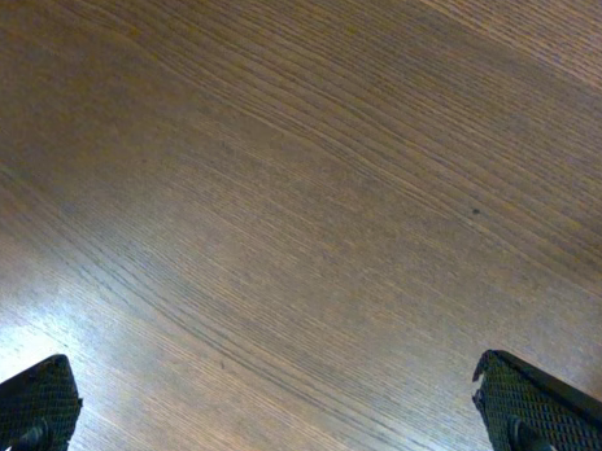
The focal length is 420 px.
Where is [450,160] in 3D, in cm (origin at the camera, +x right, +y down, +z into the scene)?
(9.3, -4.1, 26.5)

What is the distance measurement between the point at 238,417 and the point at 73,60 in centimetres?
28.7

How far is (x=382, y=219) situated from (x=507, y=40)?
12.8cm

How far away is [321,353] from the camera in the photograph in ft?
0.975

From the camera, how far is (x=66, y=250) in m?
0.314

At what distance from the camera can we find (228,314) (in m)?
0.302

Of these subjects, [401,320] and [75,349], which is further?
[75,349]

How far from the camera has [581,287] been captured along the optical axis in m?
0.266

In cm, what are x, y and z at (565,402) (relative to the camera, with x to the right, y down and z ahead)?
(4.4, 2.9, 7.1)

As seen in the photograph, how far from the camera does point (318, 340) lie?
296 millimetres

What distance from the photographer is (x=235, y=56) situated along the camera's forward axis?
0.899 feet

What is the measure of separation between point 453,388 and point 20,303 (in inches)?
13.20

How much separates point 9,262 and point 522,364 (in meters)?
0.364

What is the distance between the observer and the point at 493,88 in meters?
0.256

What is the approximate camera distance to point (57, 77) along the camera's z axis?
294mm

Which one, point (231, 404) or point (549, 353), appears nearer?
point (549, 353)

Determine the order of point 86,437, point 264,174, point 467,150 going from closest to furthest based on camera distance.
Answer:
point 467,150, point 264,174, point 86,437

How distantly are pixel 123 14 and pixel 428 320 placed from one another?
291 millimetres

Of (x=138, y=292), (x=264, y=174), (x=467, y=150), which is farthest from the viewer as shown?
(x=138, y=292)

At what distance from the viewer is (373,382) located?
29.5cm

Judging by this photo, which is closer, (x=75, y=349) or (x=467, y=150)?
(x=467, y=150)

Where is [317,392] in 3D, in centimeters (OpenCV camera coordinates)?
(1.1, 12.0, 30.2)

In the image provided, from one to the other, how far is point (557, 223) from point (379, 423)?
0.582 feet
